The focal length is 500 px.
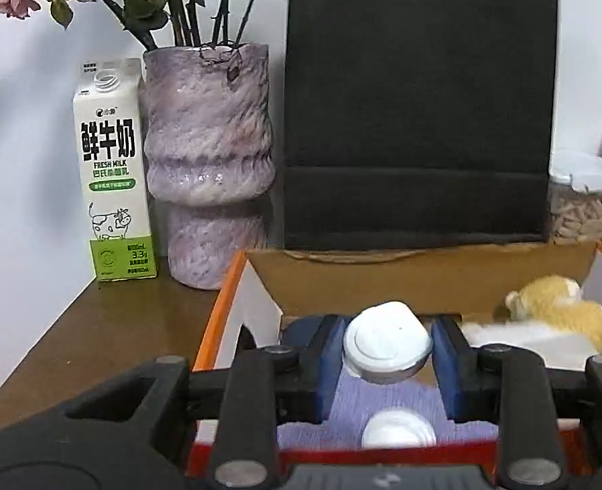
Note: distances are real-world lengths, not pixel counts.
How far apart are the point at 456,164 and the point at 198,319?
279 mm

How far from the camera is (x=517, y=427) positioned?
69 millimetres

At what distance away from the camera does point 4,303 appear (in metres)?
0.691

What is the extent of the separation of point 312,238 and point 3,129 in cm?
46.4

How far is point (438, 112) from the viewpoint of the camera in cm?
42.9

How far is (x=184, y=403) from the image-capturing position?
0.093 meters

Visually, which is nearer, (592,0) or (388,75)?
(388,75)

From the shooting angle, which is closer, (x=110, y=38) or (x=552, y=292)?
(x=552, y=292)

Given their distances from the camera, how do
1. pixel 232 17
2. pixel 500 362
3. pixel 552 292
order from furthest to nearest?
1. pixel 232 17
2. pixel 552 292
3. pixel 500 362

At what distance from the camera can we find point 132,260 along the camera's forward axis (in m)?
0.526

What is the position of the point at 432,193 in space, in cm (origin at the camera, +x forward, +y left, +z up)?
(45.5, -12.2, 4.8)

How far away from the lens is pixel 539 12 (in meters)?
0.373

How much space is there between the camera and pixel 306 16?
412 millimetres

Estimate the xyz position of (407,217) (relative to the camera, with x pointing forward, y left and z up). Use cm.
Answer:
(46.6, -10.1, 2.6)

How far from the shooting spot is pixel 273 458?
0.221 feet

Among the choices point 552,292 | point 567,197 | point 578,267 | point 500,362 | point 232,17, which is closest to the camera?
point 500,362

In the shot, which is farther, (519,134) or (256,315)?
(519,134)

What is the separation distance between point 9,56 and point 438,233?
58.5 cm

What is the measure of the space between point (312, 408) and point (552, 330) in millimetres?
273

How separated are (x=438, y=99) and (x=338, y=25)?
11.2cm

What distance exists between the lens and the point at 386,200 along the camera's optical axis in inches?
18.18

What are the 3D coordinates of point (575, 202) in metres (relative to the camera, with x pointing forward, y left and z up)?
(0.442, -0.270, 0.040)

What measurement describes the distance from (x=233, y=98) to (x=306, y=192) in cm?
11.0
